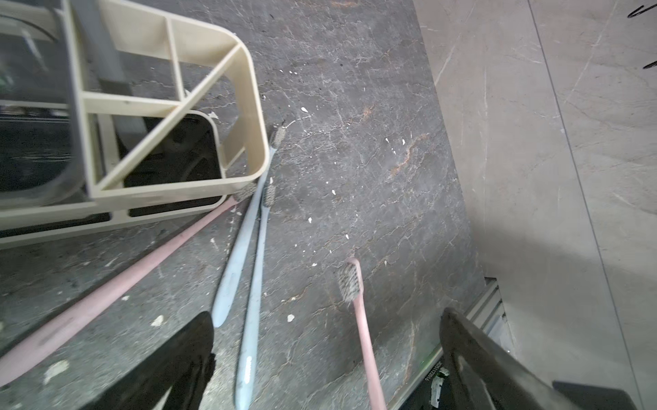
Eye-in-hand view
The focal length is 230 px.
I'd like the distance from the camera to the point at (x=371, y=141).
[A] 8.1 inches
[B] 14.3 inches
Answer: B
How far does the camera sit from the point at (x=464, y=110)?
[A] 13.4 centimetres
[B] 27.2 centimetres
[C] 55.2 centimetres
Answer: C
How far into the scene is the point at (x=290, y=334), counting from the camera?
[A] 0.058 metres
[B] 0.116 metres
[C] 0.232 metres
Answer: C
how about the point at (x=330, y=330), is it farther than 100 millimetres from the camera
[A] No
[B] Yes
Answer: B
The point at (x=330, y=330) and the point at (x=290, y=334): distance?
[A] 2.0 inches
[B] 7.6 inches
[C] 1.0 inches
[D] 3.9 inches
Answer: A
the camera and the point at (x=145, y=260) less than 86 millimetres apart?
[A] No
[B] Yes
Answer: A
